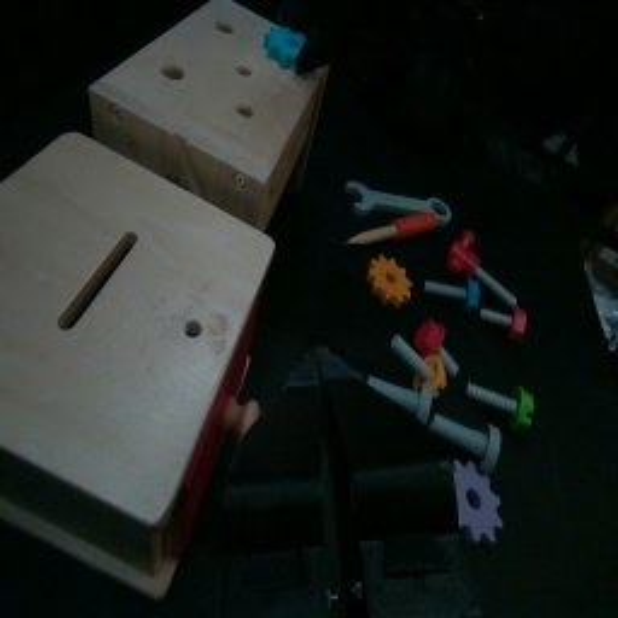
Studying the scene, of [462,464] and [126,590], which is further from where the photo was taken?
[462,464]

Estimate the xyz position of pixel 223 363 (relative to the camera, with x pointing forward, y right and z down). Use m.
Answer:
(0.184, -0.042, 0.019)

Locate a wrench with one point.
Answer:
[399, 199]

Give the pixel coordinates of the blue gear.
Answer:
(281, 42)

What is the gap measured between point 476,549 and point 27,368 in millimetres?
278

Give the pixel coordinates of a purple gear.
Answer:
(481, 498)

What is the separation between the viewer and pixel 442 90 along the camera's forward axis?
1.573ft

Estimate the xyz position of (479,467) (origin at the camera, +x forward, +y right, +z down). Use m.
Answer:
(0.287, 0.129, 0.089)

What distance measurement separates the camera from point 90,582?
0.646ft

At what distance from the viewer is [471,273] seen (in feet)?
1.294

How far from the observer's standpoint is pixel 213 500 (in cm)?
23.5

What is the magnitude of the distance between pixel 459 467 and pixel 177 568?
0.660ft

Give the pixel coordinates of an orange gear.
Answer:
[387,281]

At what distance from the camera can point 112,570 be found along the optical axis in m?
0.206

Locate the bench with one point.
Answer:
(208, 97)

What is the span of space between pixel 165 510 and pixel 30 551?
109 mm

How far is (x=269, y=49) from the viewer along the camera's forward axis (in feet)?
1.070

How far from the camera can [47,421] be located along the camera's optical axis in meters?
0.151

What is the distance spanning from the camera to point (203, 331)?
0.189m

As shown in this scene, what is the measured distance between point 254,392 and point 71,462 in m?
0.140
